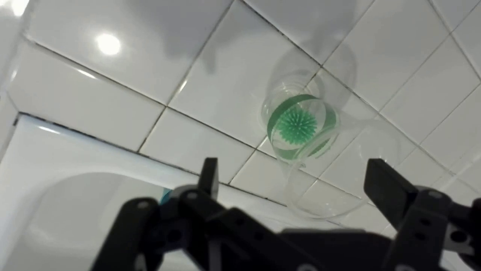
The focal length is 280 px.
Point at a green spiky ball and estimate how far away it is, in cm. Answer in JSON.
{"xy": [298, 123], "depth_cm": 29.8}
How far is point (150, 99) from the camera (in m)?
0.24
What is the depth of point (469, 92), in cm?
36.2
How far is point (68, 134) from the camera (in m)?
0.24
